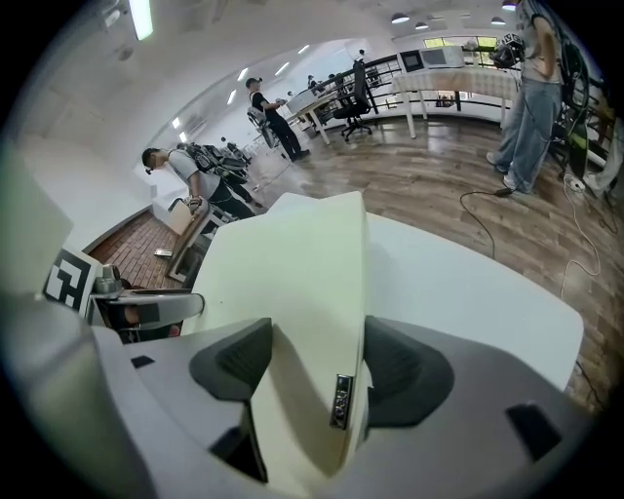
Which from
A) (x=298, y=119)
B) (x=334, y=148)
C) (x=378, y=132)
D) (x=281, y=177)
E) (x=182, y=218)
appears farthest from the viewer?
(x=298, y=119)

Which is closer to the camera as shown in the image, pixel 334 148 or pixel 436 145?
pixel 436 145

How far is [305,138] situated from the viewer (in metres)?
3.37

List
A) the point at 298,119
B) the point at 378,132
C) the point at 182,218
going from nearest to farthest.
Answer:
the point at 182,218 → the point at 378,132 → the point at 298,119

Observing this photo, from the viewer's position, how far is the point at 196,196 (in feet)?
3.97

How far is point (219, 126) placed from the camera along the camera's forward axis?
162.63 inches

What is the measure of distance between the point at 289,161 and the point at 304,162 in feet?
2.32

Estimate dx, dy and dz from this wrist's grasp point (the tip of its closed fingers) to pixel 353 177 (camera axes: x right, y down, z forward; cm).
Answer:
(44.6, -86.5, 145.0)

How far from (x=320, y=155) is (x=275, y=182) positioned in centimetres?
100.7

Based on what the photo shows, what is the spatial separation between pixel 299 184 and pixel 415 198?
1.62m

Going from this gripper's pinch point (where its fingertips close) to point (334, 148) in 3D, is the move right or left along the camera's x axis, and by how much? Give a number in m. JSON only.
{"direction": "right", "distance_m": 0.344}

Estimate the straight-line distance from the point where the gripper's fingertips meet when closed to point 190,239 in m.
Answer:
1.52

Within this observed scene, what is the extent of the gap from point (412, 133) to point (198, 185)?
2534 millimetres

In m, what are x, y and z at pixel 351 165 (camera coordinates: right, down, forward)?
(0.466, -1.071, 1.704)

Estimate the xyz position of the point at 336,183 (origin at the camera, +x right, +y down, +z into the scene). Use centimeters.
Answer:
(26.1, -77.9, 166.2)

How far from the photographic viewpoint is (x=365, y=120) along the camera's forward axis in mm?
2208

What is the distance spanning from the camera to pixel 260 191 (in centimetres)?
289.1

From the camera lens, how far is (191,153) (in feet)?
3.67

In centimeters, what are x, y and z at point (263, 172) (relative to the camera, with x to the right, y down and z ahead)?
(-137.6, -203.7, 357.0)

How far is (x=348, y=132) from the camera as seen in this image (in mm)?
2094

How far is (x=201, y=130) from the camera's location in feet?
12.41

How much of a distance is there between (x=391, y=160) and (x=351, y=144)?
93.9cm

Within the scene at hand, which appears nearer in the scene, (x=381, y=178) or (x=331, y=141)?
(x=381, y=178)

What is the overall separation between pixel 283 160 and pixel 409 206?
129.80 inches

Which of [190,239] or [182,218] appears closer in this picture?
[190,239]

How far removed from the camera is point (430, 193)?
97.7 cm
